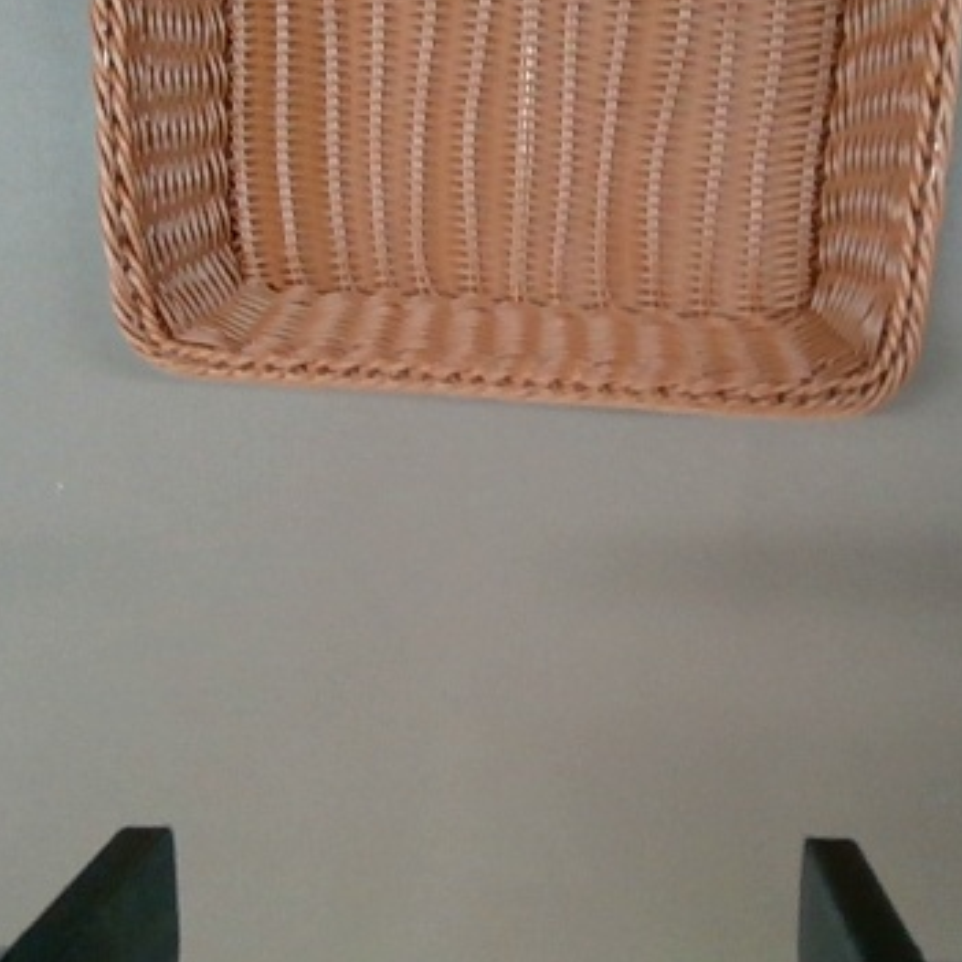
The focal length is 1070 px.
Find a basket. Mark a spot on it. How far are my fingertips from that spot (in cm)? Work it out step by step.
Where the fingertips would meet: pixel (490, 896), depth ≈ 16.4 cm
Basket: pixel (524, 360), depth ≈ 46.1 cm
Forward = object depth - fingertip depth = 46.1 - 16.4 = 29.7 cm
Right of the fingertips ≈ -0.4 cm
Down from the fingertips ≈ -12.0 cm
Distance = √(forward² + right² + down²) = √(29.7² + (-0.4)² + (-12.0)²) = 32.0 cm
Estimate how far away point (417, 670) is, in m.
0.552
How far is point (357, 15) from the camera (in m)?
0.470
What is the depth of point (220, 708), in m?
0.562
